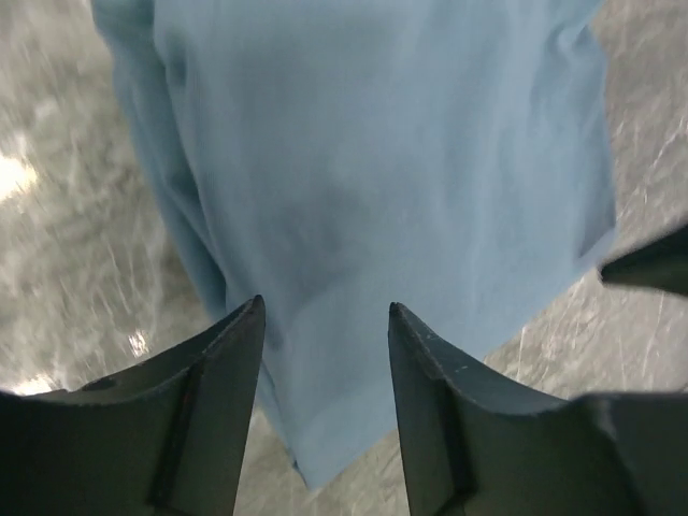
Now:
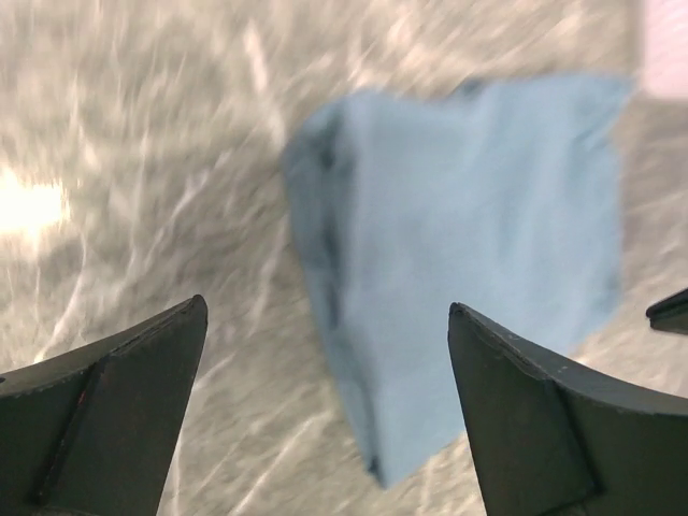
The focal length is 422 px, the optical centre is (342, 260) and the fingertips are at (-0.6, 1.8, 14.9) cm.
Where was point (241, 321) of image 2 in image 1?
[135, 324]
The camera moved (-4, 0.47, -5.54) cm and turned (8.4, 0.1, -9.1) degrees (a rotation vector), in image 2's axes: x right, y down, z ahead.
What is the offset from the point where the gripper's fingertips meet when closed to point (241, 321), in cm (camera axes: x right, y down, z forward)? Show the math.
Same point in image 1: (135, 324)
Lens distortion: small
With the camera's turn undone = (135, 324) rotated by (-8.4, -0.1, 9.1) degrees = (116, 354)
Shift in x = 116 − 241 = -125 px
Pixels from centre = 116 − 342 = -226 px
Depth = (focal length × move right − pixels from centre × move ahead) ÷ shift = (422 × (-4) − (-226) × (-5.54)) ÷ (-125) = (-1688 − 1252.04) ÷ (-125) = -2940.04 ÷ (-125) = 23.5 cm
Right of the camera = (x − centre x) × depth ÷ focal length = (241 − 342) × 23.5 ÷ 422 = -5.6 cm
Down from the camera = (y − centre y) × depth ÷ focal length = (321 − 260) × 23.5 ÷ 422 = 3.4 cm
Offset = (right, down, depth) − fingertips = (-5.6, 3.4, 23.5) − (-0.6, 1.8, 14.9) = (-5.0, 1.6, 8.6) cm
Between the fingers? no
